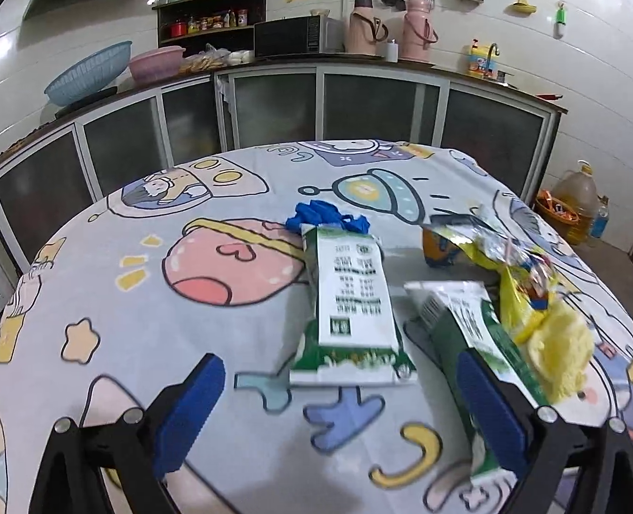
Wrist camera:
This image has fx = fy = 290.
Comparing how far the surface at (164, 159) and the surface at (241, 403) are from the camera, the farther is the surface at (164, 159).
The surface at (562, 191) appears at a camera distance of 125 cm.
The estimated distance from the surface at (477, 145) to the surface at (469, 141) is 4 cm.
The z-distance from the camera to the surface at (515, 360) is 17 cm.
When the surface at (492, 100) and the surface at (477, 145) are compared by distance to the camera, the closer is the surface at (492, 100).
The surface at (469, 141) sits 107 cm from the camera.
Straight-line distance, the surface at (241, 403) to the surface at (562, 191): 193 cm.
